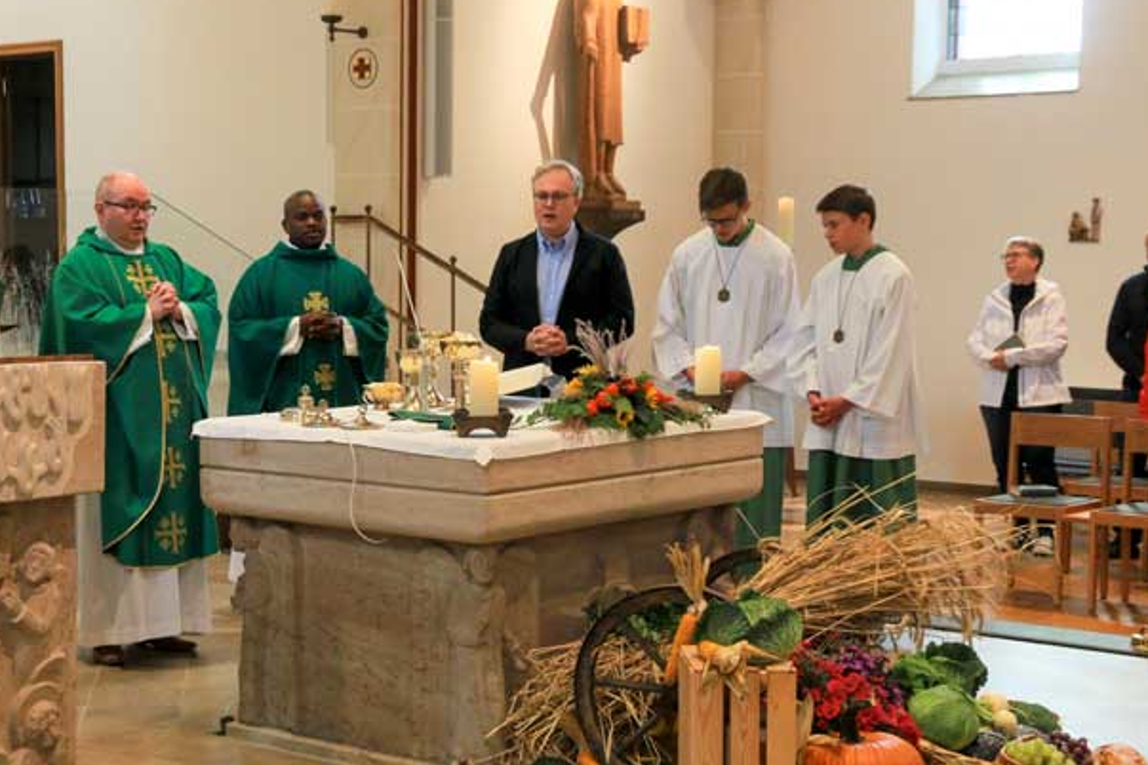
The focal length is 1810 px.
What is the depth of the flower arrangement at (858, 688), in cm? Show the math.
Opposite edges: (802, 645), (916, 744)
Physical span ≈ 38.5 cm
Span in the image = √((916 − 802)² + (744 − 645)²) = 151 px
Depth = focal length × physical span ÷ span in the image = 1810 × 38.5 ÷ 151 = 461.5 cm
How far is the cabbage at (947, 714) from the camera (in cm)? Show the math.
Opposite edges: (911, 716), (979, 716)
Physical span ≈ 17.9 cm
Span in the image = 979 − 911 = 68 px
Depth = focal length × physical span ÷ span in the image = 1810 × 17.9 ÷ 68 = 476.5 cm
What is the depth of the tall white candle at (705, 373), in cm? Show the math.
Opposite edges: (707, 345), (707, 396)
Physical span ≈ 16.1 cm
Span in the image = 396 − 345 = 51 px
Depth = focal length × physical span ÷ span in the image = 1810 × 16.1 ÷ 51 = 571.4 cm
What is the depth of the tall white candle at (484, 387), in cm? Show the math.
Opposite edges: (483, 358), (482, 416)
Physical span ≈ 15.6 cm
Span in the image = √((483 − 482)² + (416 − 358)²) = 58 px
Depth = focal length × physical span ÷ span in the image = 1810 × 15.6 ÷ 58 = 486.8 cm
